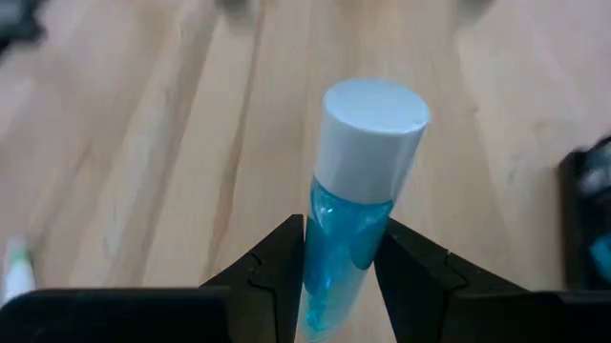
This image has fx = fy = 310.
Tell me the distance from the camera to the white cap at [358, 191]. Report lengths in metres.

0.064 m

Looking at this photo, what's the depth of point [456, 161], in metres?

0.233 m

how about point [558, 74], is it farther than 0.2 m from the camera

Yes

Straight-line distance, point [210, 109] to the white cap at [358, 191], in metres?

0.220 m

